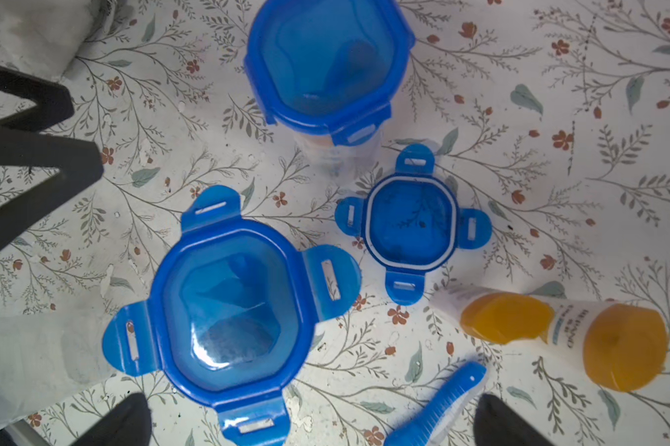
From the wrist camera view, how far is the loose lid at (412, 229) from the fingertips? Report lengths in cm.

The fingertips are 22.6cm from the loose lid at (412, 229).

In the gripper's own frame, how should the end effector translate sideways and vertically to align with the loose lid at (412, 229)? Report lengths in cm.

The in-plane displacement from the gripper axis to the loose lid at (412, 229) amounts to 8.7cm right and 4.8cm down.

